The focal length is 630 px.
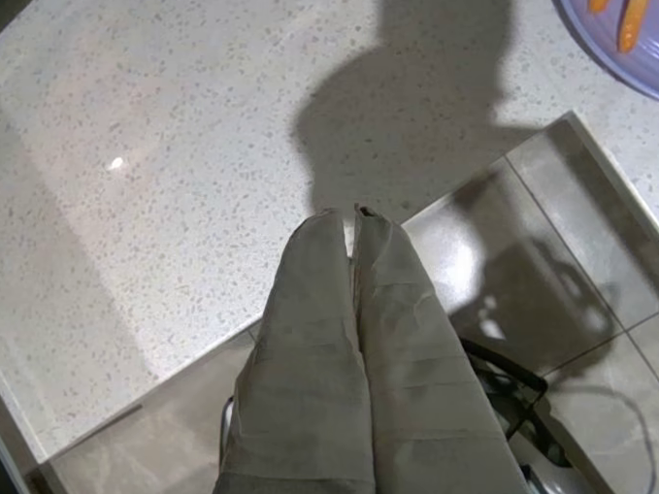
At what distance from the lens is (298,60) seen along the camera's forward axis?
0.349 meters

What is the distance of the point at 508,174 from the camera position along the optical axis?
336 millimetres

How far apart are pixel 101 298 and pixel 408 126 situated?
22.1 centimetres

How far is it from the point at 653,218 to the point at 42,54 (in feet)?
1.207

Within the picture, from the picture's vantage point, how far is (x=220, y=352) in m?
0.379

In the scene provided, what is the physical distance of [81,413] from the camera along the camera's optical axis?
40.8 cm

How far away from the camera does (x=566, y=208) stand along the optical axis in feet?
1.095

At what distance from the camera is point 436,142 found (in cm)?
33.7

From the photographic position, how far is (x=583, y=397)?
34.6 centimetres

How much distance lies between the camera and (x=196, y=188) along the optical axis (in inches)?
14.62

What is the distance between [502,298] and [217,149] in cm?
18.3

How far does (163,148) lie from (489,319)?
216mm

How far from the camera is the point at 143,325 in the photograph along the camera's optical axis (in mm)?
389

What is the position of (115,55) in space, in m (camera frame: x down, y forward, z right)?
(-0.117, 0.374, -0.131)

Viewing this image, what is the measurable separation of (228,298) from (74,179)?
5.03 inches

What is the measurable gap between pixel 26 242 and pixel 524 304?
1.039ft

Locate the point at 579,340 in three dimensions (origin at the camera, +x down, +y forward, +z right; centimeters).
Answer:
(5.1, 34.4, 13.5)

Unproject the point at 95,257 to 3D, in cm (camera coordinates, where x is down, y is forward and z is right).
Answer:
(0.7, 39.2, -15.1)
